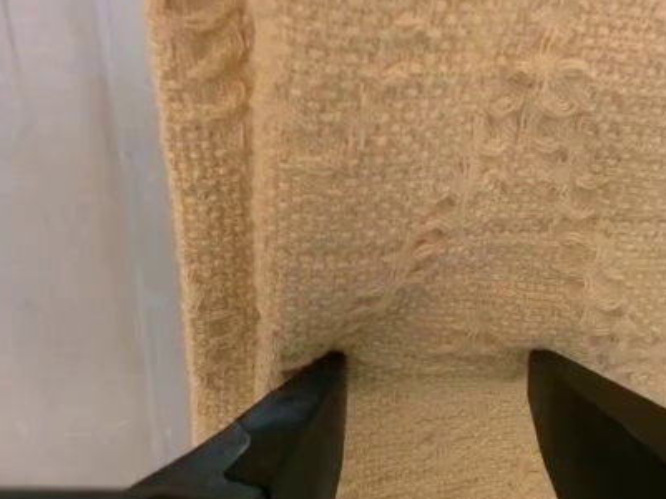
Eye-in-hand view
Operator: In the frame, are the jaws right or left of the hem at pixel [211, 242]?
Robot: Right
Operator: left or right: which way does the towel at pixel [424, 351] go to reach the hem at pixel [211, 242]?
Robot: Left
